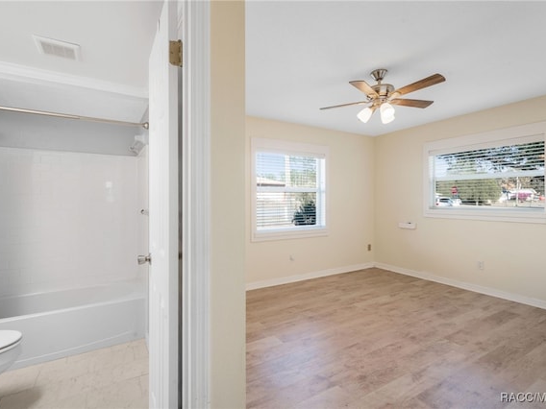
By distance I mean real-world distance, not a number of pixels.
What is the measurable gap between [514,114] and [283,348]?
12.4ft

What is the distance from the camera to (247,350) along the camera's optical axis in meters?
2.27

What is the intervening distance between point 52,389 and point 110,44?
2.37m

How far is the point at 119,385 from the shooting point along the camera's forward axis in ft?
6.17

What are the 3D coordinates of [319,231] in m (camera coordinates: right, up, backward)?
(0.74, -0.44, -4.46)

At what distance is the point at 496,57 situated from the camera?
7.51ft

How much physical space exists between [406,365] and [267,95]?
9.15 feet

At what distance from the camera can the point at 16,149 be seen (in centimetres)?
271

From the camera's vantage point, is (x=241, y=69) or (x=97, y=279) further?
(x=97, y=279)

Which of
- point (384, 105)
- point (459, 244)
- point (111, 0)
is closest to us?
point (111, 0)

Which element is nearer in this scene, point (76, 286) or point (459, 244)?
point (76, 286)

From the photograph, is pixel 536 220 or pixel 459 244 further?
pixel 459 244

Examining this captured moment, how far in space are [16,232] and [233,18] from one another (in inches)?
123

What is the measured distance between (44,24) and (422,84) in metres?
2.66

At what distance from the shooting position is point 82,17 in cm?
158

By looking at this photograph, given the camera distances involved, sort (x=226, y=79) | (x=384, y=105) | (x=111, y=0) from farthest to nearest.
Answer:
(x=384, y=105)
(x=111, y=0)
(x=226, y=79)

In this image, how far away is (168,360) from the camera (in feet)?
3.62

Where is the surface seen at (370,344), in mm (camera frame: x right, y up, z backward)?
(832, -1198, -2394)

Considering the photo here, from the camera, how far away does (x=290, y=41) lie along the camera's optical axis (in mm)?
2007

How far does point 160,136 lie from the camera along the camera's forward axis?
4.11 feet

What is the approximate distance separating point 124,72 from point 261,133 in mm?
1986

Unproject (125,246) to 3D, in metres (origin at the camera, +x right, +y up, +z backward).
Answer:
(-1.74, -0.49, -3.19)

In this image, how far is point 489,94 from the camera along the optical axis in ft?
10.2
